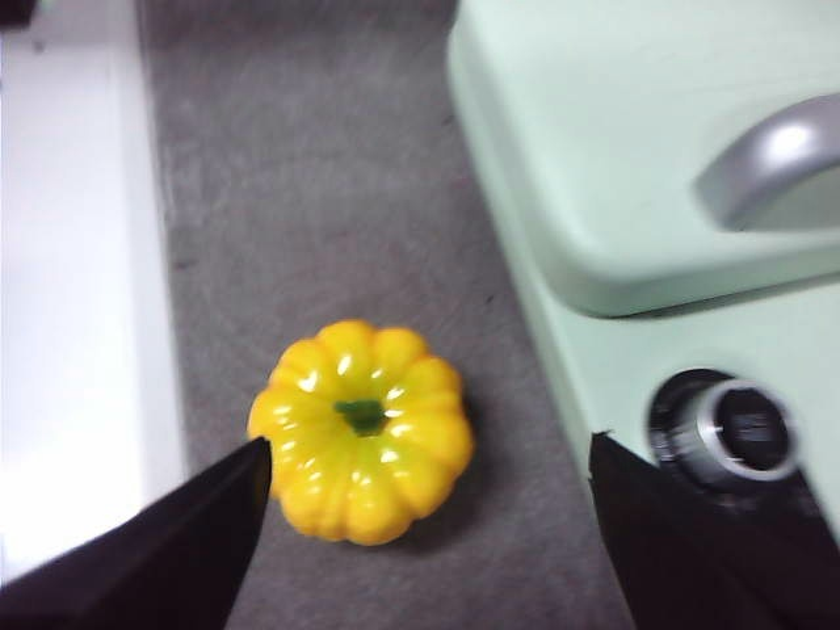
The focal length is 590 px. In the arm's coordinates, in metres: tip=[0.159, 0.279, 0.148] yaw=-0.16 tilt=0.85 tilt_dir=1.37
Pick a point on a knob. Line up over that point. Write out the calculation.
Knob: at (733, 440)
Where the gripper would land: (417, 520)
Error right in the image: about 0.094 m
Error up in the image: about 0.019 m
Image right, in the arm's axes = (cos(yaw), sin(yaw)) = (cos(-0.16), sin(-0.16)) = (0.987, -0.159)
Image up, in the arm's axes = (-sin(yaw), cos(yaw)) = (0.159, 0.987)
Move = error right * image right + error up * image up = 0.094 * (0.987, -0.159) + 0.019 * (0.159, 0.987) = (0.096, 0.004) m
New position = tip + move = (0.159, 0.279) + (0.096, 0.004) = (0.255, 0.283) m
Distance to move = sqrt(0.096^2 + 0.004^2) = 0.096 m
Lined up before the move (within 0.02 m)? 0.096 >= 0.02, so no
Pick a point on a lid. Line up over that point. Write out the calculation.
Lid: at (622, 108)
Where the gripper would land: (417, 520)
Error right in the image: about 0.068 m
Error up in the image: about 0.135 m
Image right, in the arm's axes = (cos(yaw), sin(yaw)) = (cos(-0.16), sin(-0.16)) = (0.987, -0.159)
Image up, in the arm's axes = (-sin(yaw), cos(yaw)) = (0.159, 0.987)
Move = error right * image right + error up * image up = 0.068 * (0.987, -0.159) + 0.135 * (0.159, 0.987) = (0.089, 0.122) m
New position = tip + move = (0.159, 0.279) + (0.089, 0.122) = (0.248, 0.401) m
Distance to move = sqrt(0.089^2 + 0.122^2) = 0.151 m
Lined up before the move (within 0.02 m)? 0.151 >= 0.02, so no
